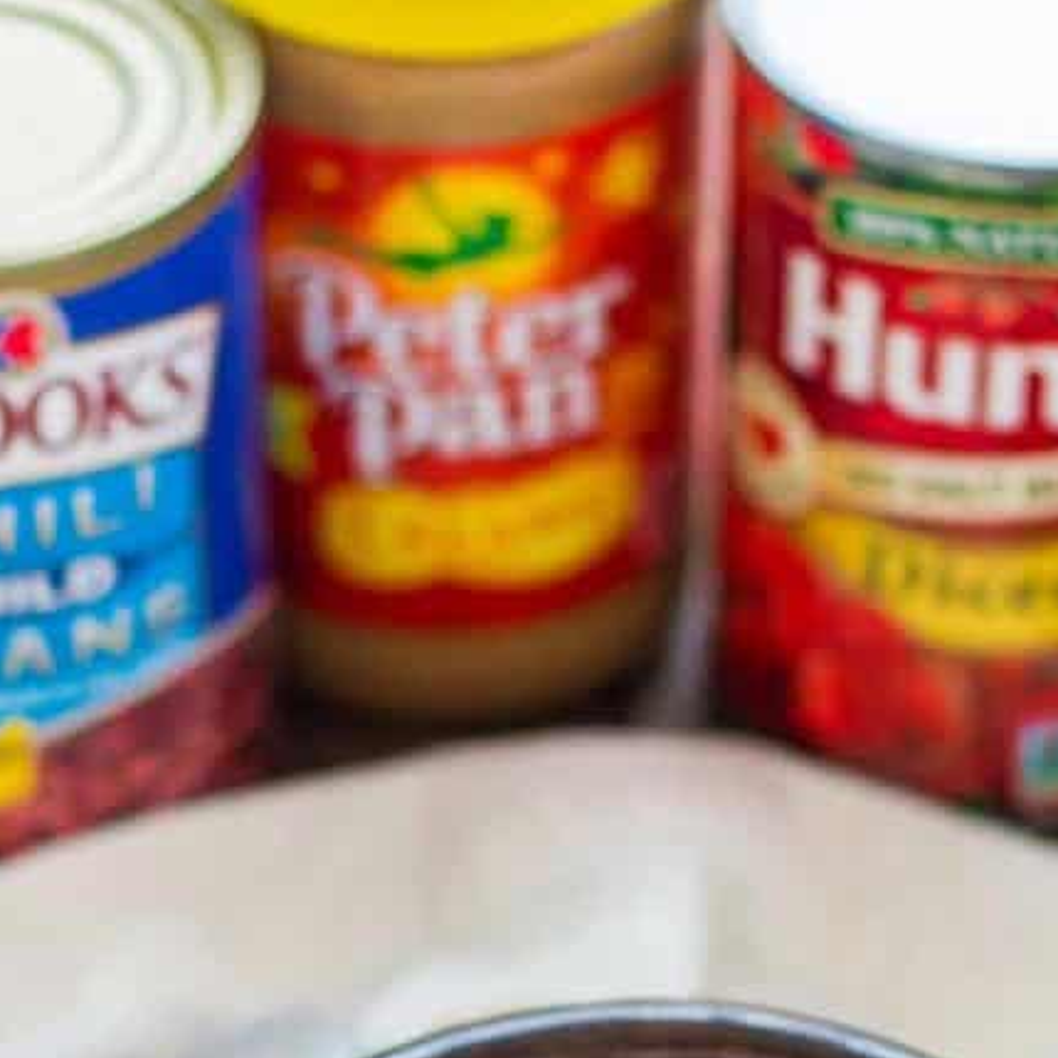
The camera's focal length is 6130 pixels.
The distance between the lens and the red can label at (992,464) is 86.9 centimeters.
